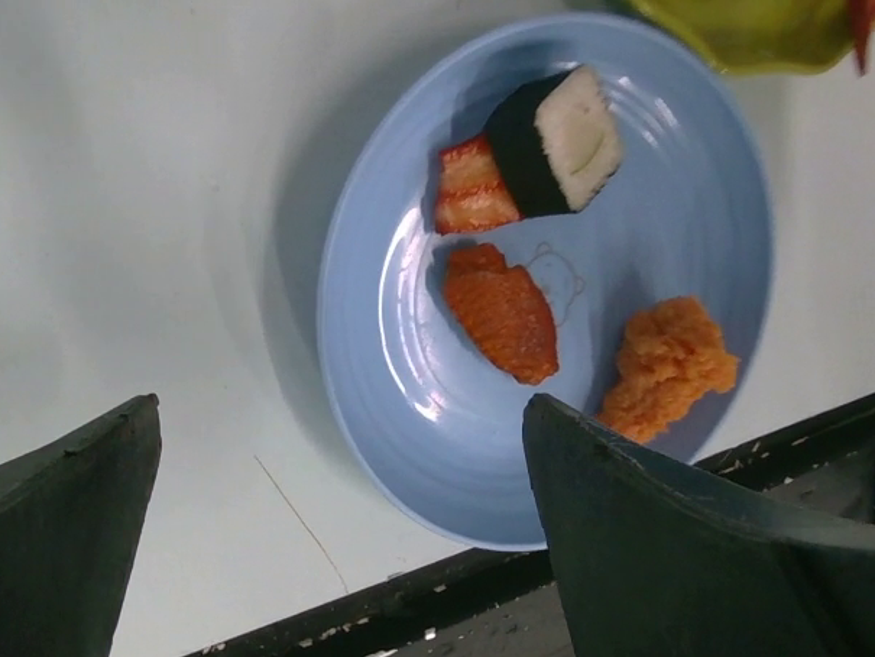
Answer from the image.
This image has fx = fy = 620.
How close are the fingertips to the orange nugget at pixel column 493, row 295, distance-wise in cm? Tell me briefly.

10.2 cm from the fingertips.

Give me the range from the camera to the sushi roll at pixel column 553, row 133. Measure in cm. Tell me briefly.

Close to 20.4 cm.

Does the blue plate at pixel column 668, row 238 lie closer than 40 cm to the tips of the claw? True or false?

true

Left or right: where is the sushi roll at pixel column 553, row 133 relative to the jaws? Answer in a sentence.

It's right for the sushi roll at pixel column 553, row 133.

